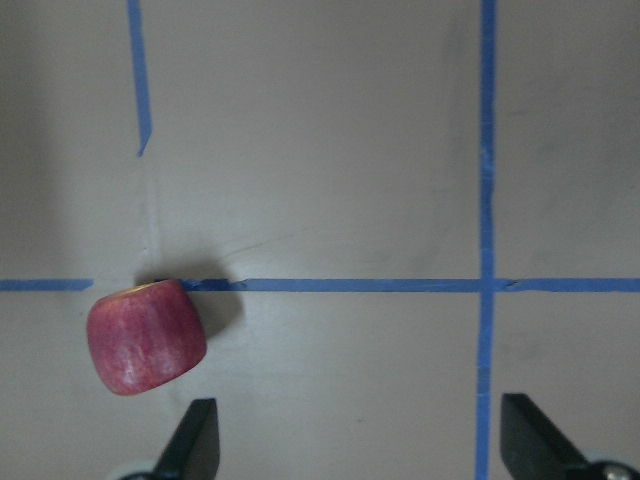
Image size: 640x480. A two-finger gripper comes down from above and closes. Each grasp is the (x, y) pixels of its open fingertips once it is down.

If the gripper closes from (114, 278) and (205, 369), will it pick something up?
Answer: Yes

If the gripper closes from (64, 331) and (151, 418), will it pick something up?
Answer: No

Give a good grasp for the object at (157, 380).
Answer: [[131, 270], [178, 383]]

